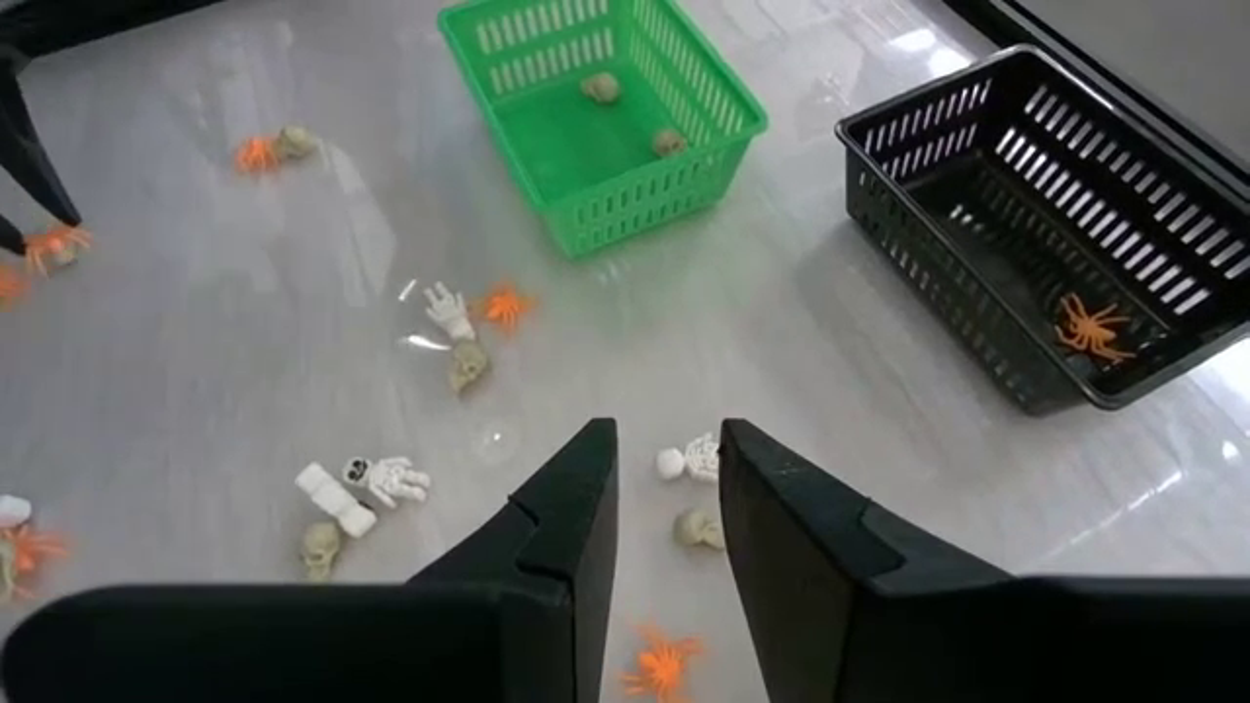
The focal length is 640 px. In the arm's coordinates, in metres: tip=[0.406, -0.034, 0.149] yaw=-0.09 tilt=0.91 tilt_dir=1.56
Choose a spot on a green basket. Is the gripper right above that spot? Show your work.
Green basket: pixel (606, 192)
Where the gripper would land: (688, 606)
Error right in the picture ≈ -0.026 m
Error up in the picture ≈ 0.156 m
Picture right, in the arm's axes = (cos(yaw), sin(yaw)) = (cos(-0.09), sin(-0.09)) = (0.996, -0.090)
Picture up, in the arm's axes = (-sin(yaw), cos(yaw)) = (0.090, 0.996)
Move = error right × picture right + error up × picture up = -0.026 × (0.996, -0.090) + 0.156 × (0.090, 0.996) = (-0.012, 0.158) m
New position = tip + move = (0.406, -0.034) + (-0.012, 0.158) = (0.394, 0.124) m
Length of the move = √((-0.012)² + 0.158²) = 0.158 m
Lined up (within 0.02 m)? 0.158 ≥ 0.02, so no
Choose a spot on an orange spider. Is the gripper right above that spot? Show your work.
Orange spider: pixel (1090, 338)
Where the gripper would land: (688, 606)
Error right in the picture ≈ 0.180 m
Error up in the picture ≈ 0.107 m
Picture right, in the arm's axes = (cos(yaw), sin(yaw)) = (cos(-0.09), sin(-0.09)) = (0.996, -0.090)
Picture up, in the arm's axes = (-sin(yaw), cos(yaw)) = (0.090, 0.996)
Move = error right × picture right + error up × picture up = 0.180 × (0.996, -0.090) + 0.107 × (0.090, 0.996) = (0.189, 0.090) m
New position = tip + move = (0.406, -0.034) + (0.189, 0.090) = (0.595, 0.056) m
Length of the move = √(0.189² + 0.090²) = 0.209 m
Lined up (within 0.02 m)? 0.209 ≥ 0.02, so no
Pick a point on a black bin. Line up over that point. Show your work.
Black bin: pixel (1026, 204)
Where the gripper would land: (688, 606)
Error right in the picture ≈ 0.176 m
Error up in the picture ≈ 0.184 m
Picture right, in the arm's axes = (cos(yaw), sin(yaw)) = (cos(-0.09), sin(-0.09)) = (0.996, -0.090)
Picture up, in the arm's axes = (-sin(yaw), cos(yaw)) = (0.090, 0.996)
Move = error right × picture right + error up × picture up = 0.176 × (0.996, -0.090) + 0.184 × (0.090, 0.996) = (0.192, 0.167) m
New position = tip + move = (0.406, -0.034) + (0.192, 0.167) = (0.598, 0.133) m
Length of the move = √(0.192² + 0.167²) = 0.254 m
Lined up to begin with (within 0.02 m)? 0.254 ≥ 0.02, so no
